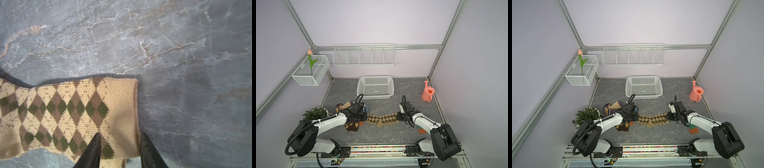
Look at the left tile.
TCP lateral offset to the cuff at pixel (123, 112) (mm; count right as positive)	+3
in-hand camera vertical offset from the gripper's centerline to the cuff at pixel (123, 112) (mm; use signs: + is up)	+15
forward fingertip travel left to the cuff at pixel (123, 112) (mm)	17
